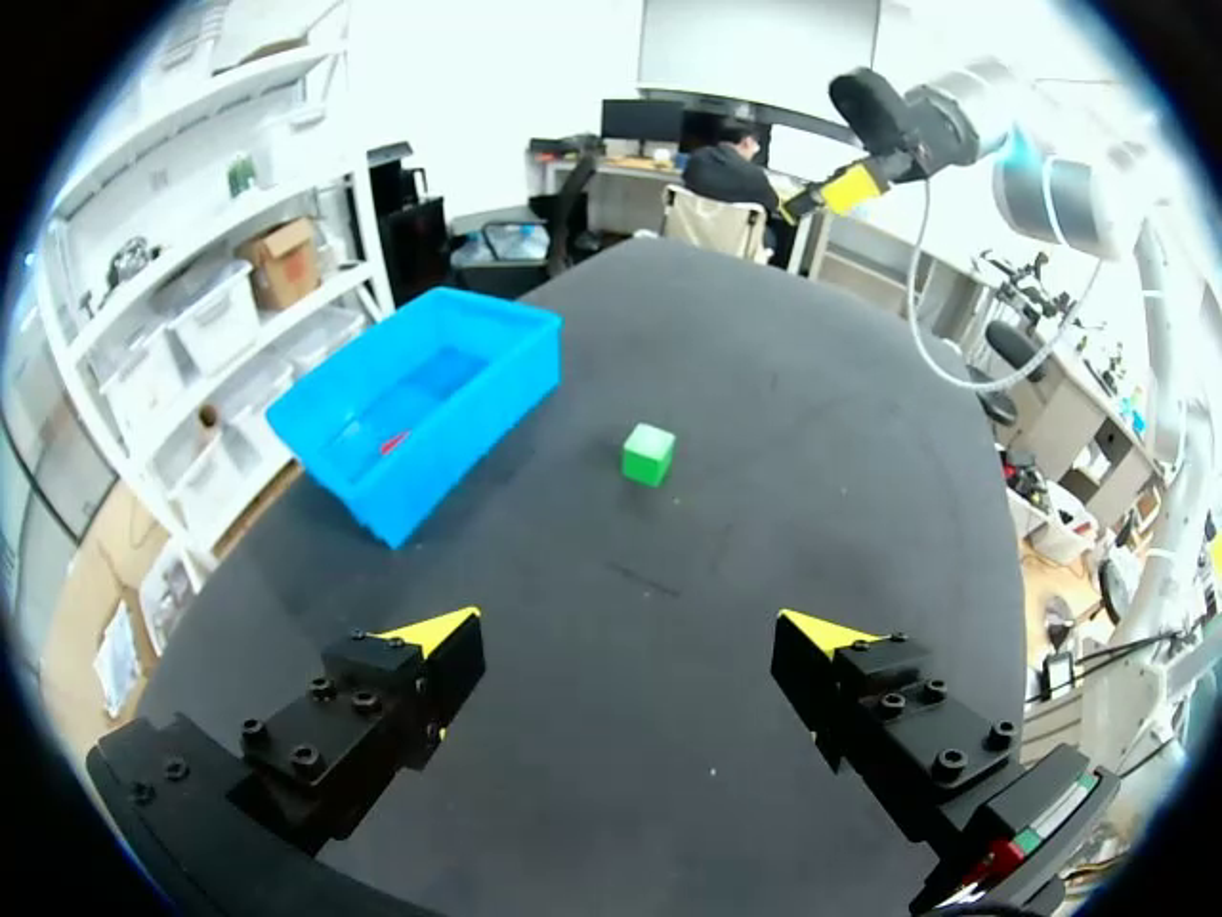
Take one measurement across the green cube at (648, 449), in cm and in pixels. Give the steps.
True size ≈ 4.2 cm
Opposite edges: (636, 481), (657, 428)
Apparent size = sqrt((657 - 636)^2 + (481 - 428)^2) = 57 px
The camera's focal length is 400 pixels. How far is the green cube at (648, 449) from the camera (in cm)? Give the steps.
Depth = focal length * true size / apparent size = 400 * 4.2 / 57 = 29.5 cm
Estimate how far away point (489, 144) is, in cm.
167.1
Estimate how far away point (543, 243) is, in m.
1.665
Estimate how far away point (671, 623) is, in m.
0.231
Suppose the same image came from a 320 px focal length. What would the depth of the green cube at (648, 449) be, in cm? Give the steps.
Depth = focal length * true size / apparent size = 320 * 4.2 / 57 = 23.6 cm
